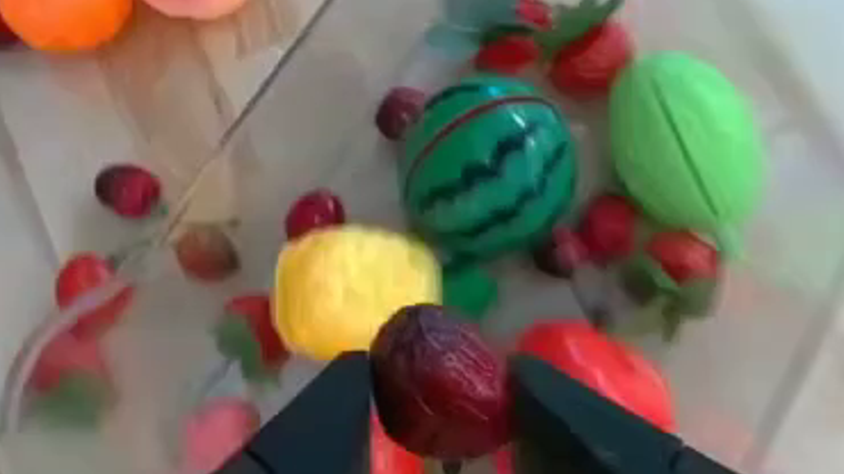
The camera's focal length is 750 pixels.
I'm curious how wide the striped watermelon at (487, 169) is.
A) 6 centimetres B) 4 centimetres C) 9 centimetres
A
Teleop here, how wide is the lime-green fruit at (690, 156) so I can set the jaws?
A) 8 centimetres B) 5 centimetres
B
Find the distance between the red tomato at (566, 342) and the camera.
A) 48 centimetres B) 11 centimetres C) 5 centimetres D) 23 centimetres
D
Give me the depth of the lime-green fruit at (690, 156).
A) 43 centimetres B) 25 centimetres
B
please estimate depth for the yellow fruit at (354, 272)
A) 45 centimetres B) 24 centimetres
B
